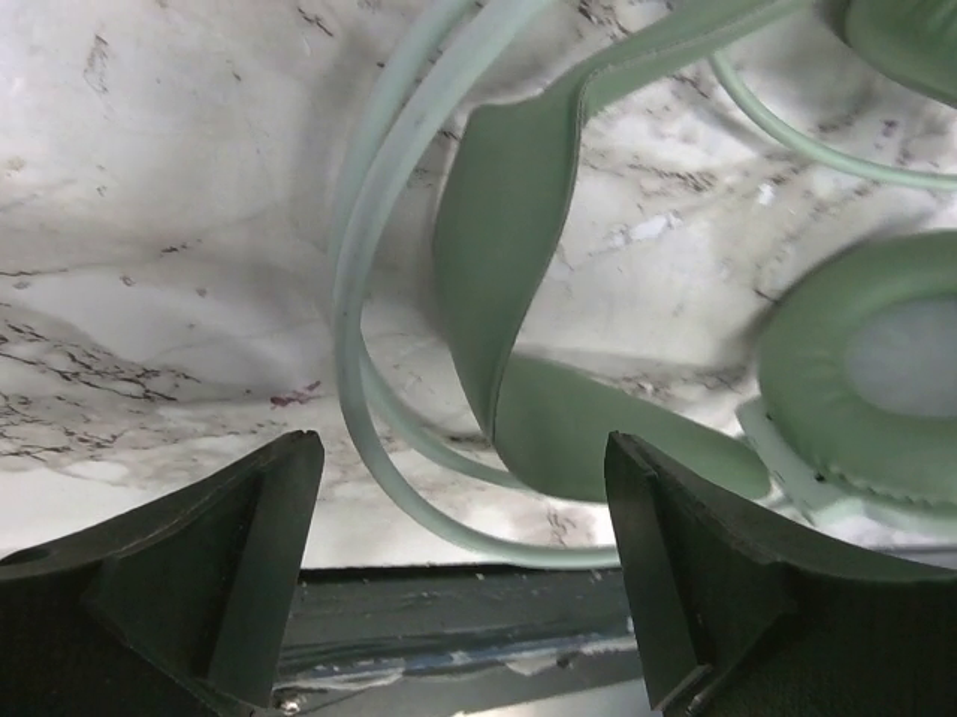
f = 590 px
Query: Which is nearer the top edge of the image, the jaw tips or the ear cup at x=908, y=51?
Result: The ear cup at x=908, y=51
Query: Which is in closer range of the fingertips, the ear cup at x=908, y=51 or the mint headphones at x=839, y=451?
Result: The mint headphones
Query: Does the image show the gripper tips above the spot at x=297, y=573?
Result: Yes
